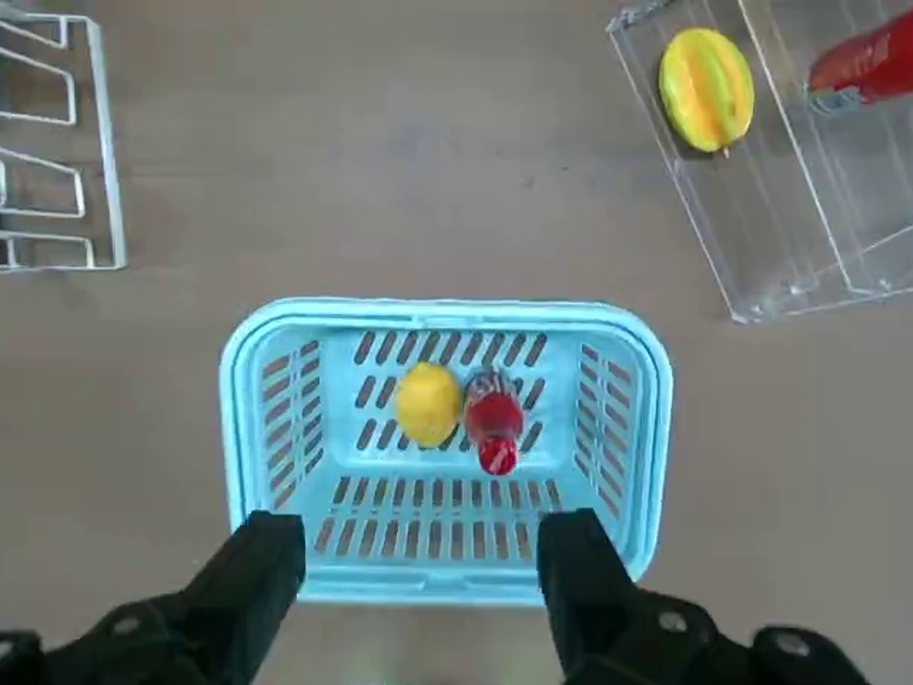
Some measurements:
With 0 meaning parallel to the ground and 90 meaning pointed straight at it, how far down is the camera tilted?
79 degrees
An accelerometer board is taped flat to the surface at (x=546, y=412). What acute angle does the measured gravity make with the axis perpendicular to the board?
1 degree
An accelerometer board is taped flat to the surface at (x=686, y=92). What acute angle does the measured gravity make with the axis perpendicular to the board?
22 degrees
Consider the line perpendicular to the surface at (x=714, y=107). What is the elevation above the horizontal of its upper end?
37 degrees
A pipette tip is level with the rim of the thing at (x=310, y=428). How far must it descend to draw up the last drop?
0.18 meters
